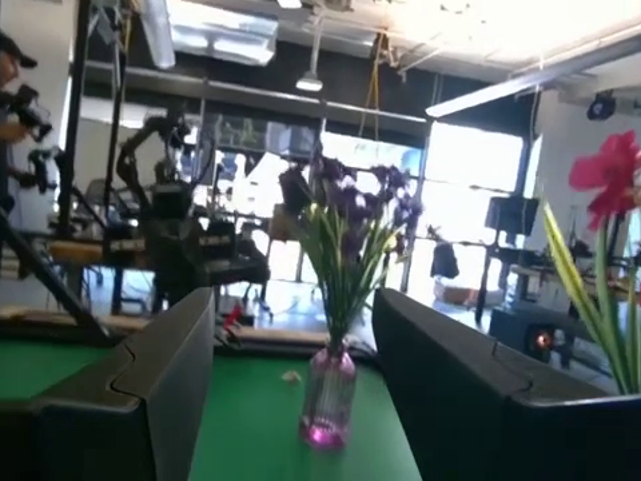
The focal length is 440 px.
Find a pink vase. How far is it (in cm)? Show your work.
Location: (329, 394)
Edges: (321, 446), (334, 345)
Size in pixels = sqrt((334 - 321)^2 + (446 - 345)^2) = 102 px
Real size ≈ 12.3 cm
Distance = focal length * real size / size in pixels = 440 * 12.3 / 102 = 53.1 cm
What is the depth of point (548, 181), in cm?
423.5
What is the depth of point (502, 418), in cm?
6.2
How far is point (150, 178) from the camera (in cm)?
64.6
